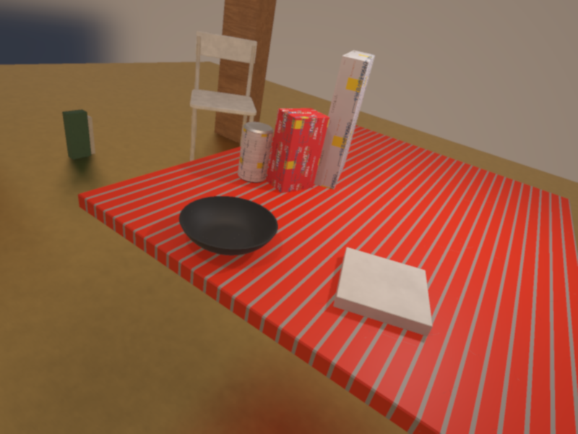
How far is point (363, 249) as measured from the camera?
2.193 ft

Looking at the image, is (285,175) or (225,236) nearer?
(225,236)

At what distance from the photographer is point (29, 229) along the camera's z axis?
1717 mm

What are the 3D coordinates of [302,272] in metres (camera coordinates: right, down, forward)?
(0.021, 0.088, 0.580)

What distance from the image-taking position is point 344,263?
58.6 centimetres

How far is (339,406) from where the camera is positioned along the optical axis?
48.50 inches

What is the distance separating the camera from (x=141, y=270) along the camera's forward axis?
1617 millimetres

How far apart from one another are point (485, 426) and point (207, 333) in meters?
1.142

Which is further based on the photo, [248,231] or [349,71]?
[349,71]

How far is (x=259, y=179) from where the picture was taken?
81.8 centimetres

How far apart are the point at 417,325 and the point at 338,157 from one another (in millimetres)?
438

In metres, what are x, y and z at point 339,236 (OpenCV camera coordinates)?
(0.096, 0.038, 0.692)

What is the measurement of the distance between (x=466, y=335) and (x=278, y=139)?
1.652 ft

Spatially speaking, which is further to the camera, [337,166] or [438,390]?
[337,166]

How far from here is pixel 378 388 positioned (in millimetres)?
422

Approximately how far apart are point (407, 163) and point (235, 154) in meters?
0.549

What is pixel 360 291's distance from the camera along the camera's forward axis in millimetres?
534
